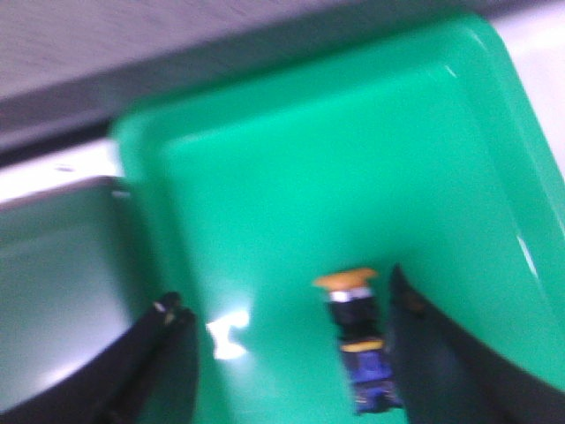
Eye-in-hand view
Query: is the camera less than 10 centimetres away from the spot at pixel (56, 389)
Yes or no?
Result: Yes.
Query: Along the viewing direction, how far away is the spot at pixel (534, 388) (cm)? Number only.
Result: 6.8
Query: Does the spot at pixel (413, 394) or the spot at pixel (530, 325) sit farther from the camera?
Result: spot at pixel (530, 325)
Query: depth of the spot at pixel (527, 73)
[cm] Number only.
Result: 29.9
